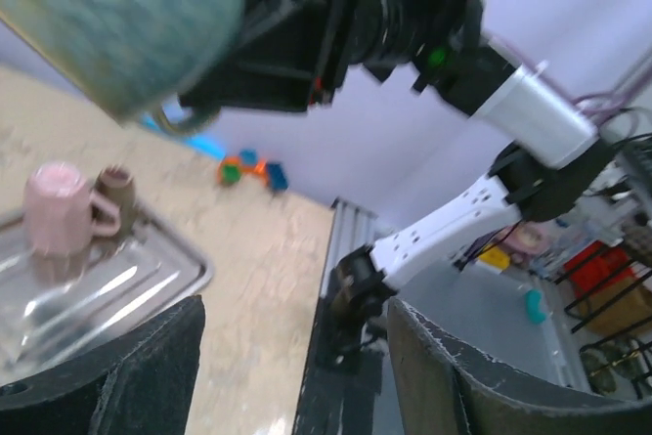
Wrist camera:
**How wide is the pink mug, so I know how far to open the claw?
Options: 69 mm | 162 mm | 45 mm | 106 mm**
106 mm

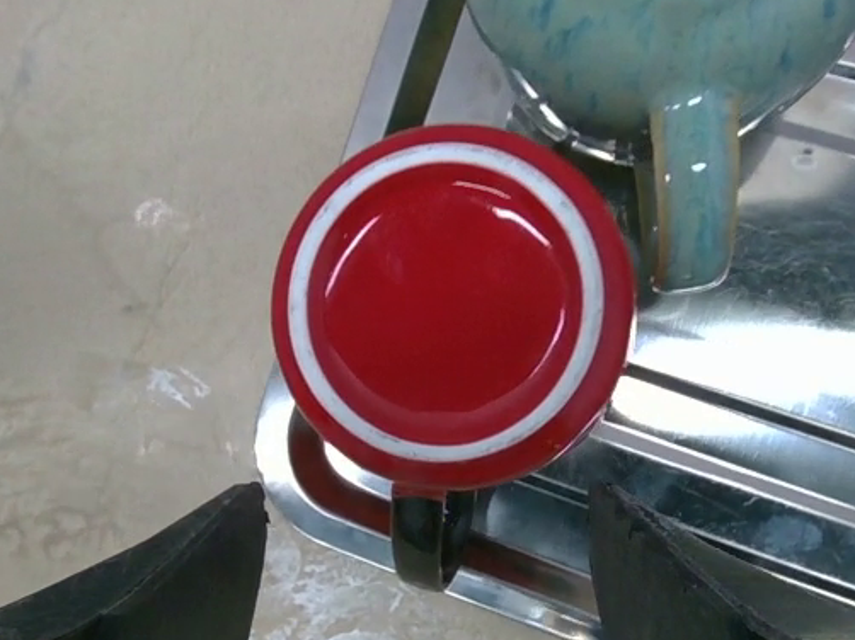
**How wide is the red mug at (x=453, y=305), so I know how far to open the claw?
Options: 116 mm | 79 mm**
79 mm

